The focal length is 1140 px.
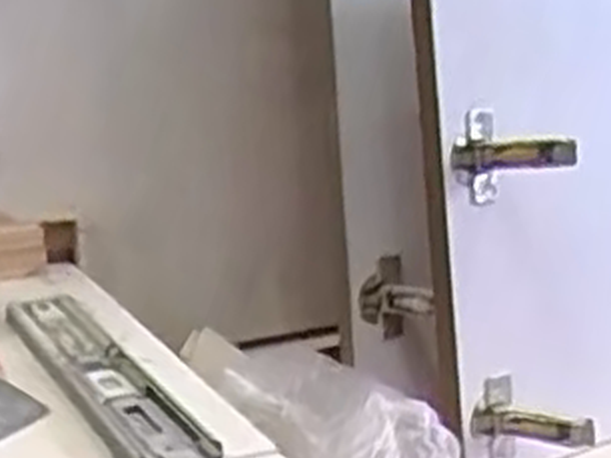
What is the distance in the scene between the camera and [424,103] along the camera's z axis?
2.451ft

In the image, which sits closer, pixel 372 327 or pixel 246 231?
pixel 372 327

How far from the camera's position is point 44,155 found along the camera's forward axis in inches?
31.81

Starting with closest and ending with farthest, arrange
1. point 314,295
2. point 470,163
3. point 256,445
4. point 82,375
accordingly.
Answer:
point 256,445 < point 82,375 < point 470,163 < point 314,295

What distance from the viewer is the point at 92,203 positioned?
821 millimetres

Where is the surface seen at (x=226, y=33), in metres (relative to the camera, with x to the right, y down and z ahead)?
(-0.057, -0.142, 0.826)

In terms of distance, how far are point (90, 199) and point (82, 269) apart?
0.063 meters

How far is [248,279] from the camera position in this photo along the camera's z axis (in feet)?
3.087

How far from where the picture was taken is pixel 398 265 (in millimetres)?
878

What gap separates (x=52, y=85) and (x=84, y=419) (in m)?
0.293

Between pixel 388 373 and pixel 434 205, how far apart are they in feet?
0.410

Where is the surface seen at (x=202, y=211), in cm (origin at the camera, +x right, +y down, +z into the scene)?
(-8.6, -1.5, 94.4)

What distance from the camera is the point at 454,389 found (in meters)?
0.804

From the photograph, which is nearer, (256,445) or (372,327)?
(256,445)

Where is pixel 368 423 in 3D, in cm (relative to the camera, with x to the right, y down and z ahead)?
(3.8, 11.7, 68.7)

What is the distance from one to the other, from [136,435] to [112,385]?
6.1cm

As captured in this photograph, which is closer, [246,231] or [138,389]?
[138,389]

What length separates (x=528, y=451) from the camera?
774 millimetres

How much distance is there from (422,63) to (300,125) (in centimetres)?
16.0

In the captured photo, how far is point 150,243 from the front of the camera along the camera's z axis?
0.960 meters

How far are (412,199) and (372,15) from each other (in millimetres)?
135

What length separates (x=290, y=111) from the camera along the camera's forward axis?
0.864 m

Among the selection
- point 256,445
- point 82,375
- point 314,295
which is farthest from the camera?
point 314,295
